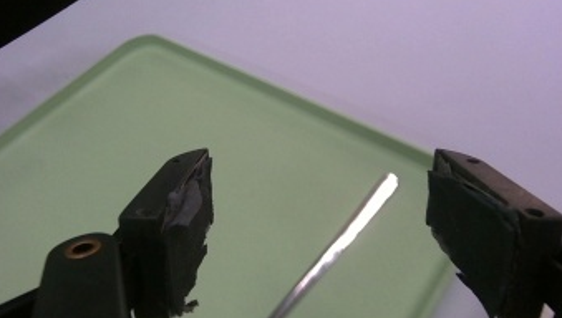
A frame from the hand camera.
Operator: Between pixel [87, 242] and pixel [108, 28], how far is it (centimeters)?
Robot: ~45.7cm
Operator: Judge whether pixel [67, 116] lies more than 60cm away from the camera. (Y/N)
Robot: N
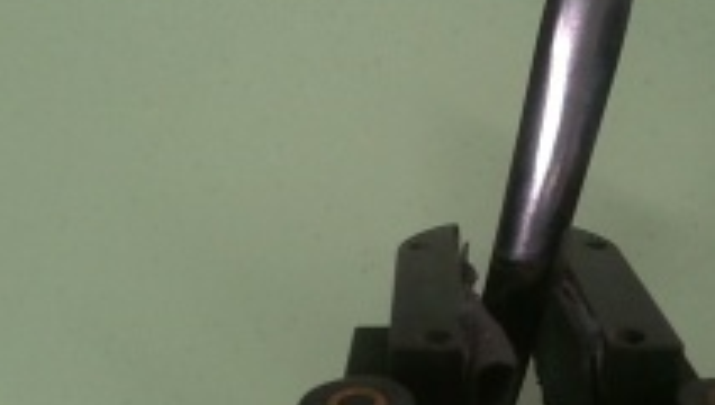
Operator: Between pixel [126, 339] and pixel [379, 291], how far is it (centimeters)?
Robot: ~6.2cm
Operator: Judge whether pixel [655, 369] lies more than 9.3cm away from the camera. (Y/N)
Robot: N
